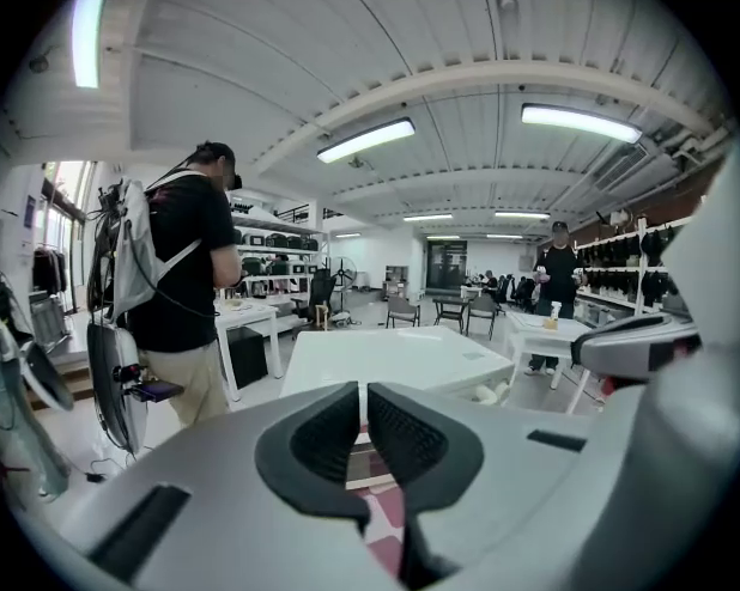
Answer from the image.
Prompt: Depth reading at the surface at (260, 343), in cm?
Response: About 162 cm.

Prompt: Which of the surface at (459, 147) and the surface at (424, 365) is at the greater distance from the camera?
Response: The surface at (459, 147).

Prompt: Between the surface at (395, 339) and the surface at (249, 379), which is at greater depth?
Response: The surface at (249, 379).

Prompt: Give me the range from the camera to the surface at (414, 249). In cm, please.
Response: About 477 cm.

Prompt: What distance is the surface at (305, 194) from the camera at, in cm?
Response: About 317 cm.

